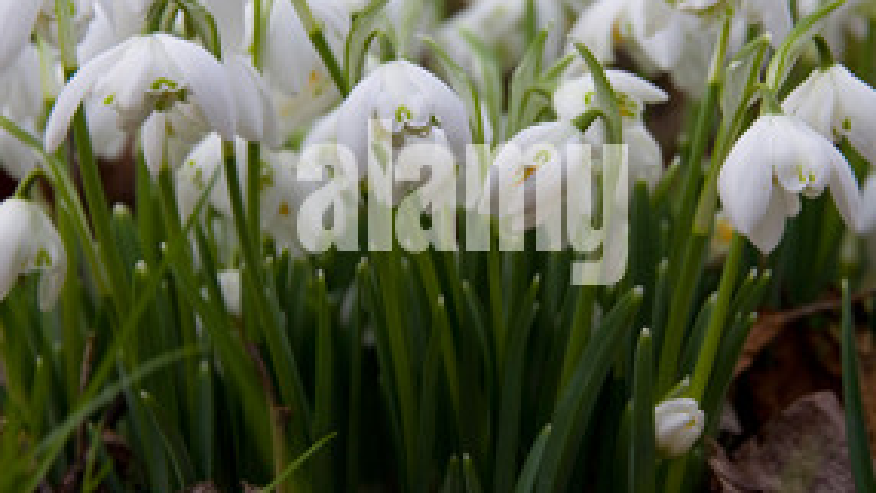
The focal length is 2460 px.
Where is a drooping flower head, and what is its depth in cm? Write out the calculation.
Pixel: (782, 179)
Edge pixels: (721, 197), (843, 157)
Apparent size = √((843 − 721)² + (197 − 157)²) = 128 px
Physical size ≈ 1.7 cm
Depth = focal length × physical size ÷ apparent size = 2460 × 1.7 ÷ 128 = 32.7 cm
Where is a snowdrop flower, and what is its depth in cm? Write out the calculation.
Pixel: (166, 87)
Edge pixels: (65, 87), (264, 90)
Apparent size = √((264 − 65)² + (90 − 87)²) = 199 px
Physical size ≈ 2.6 cm
Depth = focal length × physical size ÷ apparent size = 2460 × 2.6 ÷ 199 = 32.1 cm
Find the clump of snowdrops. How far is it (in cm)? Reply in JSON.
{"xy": [479, 197], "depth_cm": 34.8}
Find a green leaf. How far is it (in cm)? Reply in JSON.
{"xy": [856, 408], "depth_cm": 34.6}
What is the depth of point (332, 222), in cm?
36.2
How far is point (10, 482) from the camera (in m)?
0.312
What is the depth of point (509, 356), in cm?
34.3
